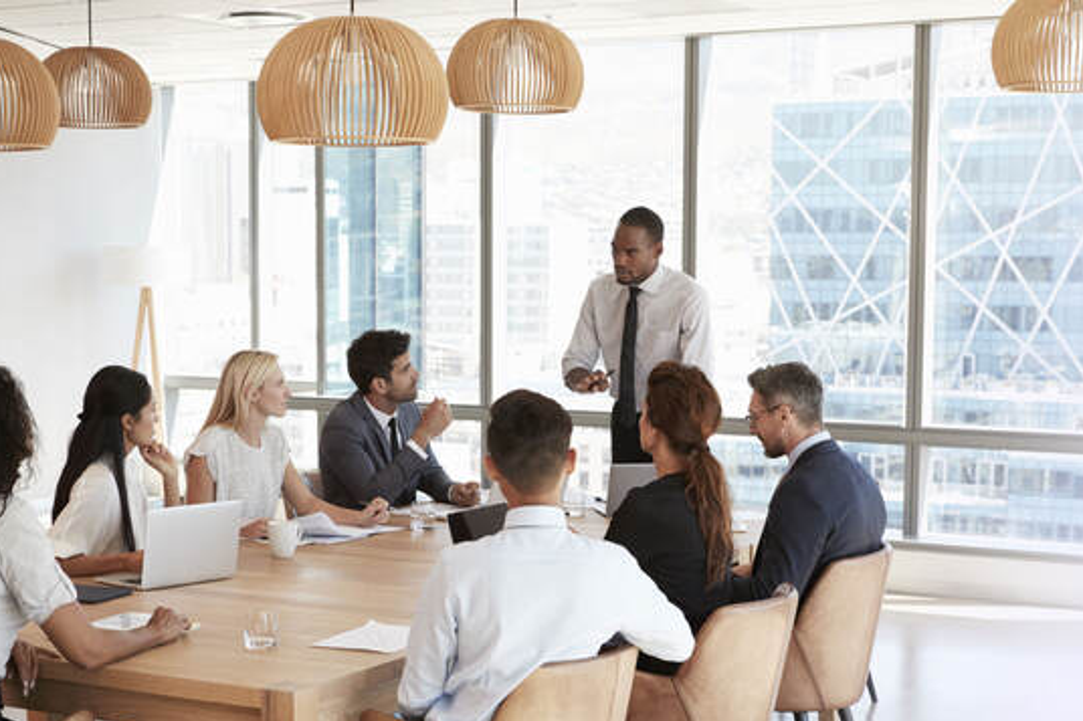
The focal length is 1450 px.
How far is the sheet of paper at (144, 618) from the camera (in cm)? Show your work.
Edge pixels: (93, 622), (200, 622)
Real size: about 25.2 cm
Size in pixels = 200 - 93 = 107 px
Depth = focal length * real size / size in pixels = 1450 * 25.2 / 107 = 341.5 cm
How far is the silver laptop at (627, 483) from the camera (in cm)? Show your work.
Edge pixels: (604, 512), (655, 468)
Real size: about 22.8 cm
Size in pixels = sqrt((655 - 604)^2 + (512 - 468)^2) = 67 px
Depth = focal length * real size / size in pixels = 1450 * 22.8 / 67 = 493.4 cm
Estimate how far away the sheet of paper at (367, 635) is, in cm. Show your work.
Edge pixels: (317, 641), (405, 649)
Real size: about 20.2 cm
Size in pixels = sqrt((405 - 317)^2 + (649 - 641)^2) = 88 px
Depth = focal length * real size / size in pixels = 1450 * 20.2 / 88 = 332.8 cm
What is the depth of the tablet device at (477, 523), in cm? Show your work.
Edge pixels: (447, 525), (507, 512)
Real size: about 16.9 cm
Size in pixels = sqrt((507 - 447)^2 + (525 - 512)^2) = 61 px
Depth = focal length * real size / size in pixels = 1450 * 16.9 / 61 = 401.7 cm
